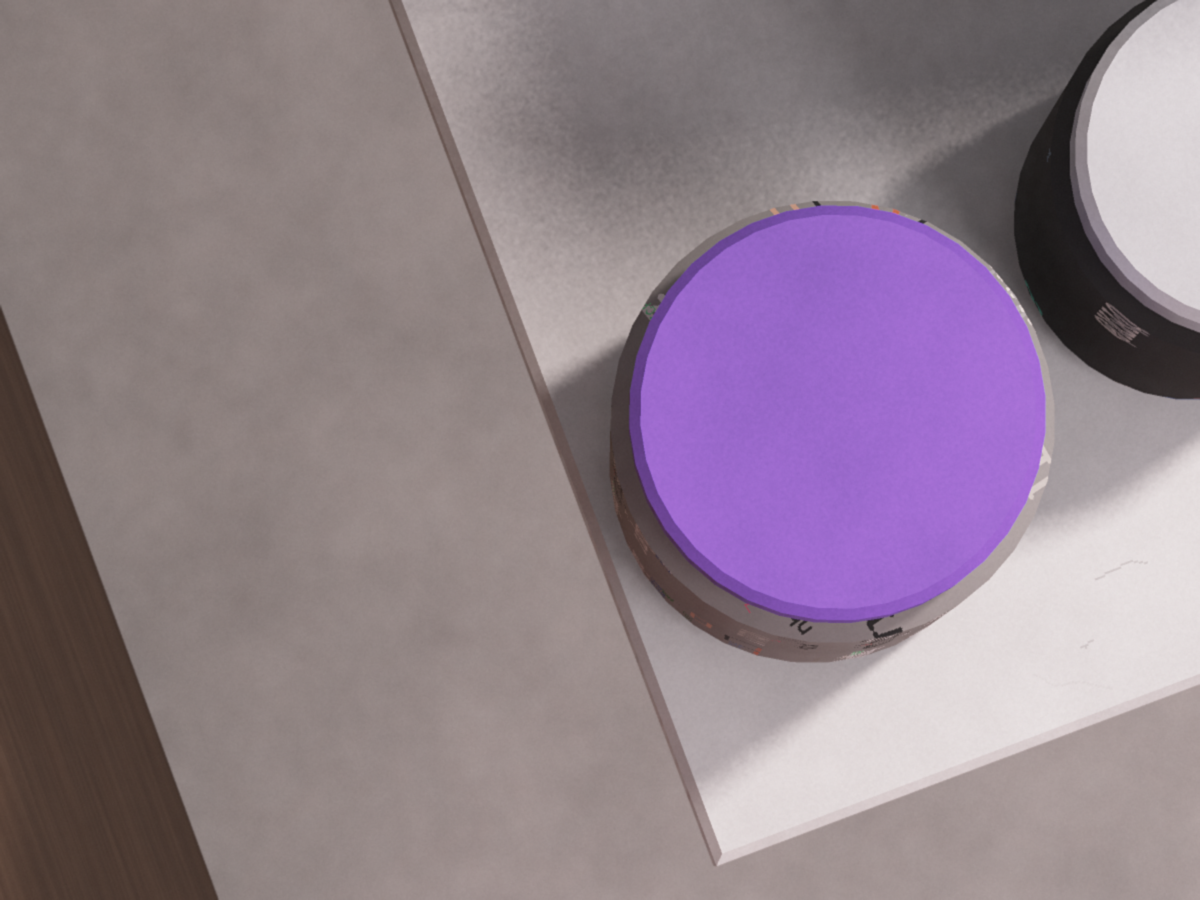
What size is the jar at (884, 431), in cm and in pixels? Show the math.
Physical size ≈ 8.2 cm
Edges: (610, 431), (1053, 431)
Size in pixels = 1053 − 610 = 443 px
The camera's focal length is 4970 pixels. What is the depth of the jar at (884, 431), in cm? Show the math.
Depth = focal length × physical size / size in pixels = 4970 × 8.2 / 443 = 92.0 cm
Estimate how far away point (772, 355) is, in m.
0.901
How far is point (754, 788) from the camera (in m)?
1.011
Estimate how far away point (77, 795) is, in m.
1.443
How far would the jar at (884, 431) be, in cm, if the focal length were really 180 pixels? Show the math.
Depth = focal length × physical size / size in pixels = 180 × 8.2 / 443 = 3.3 cm
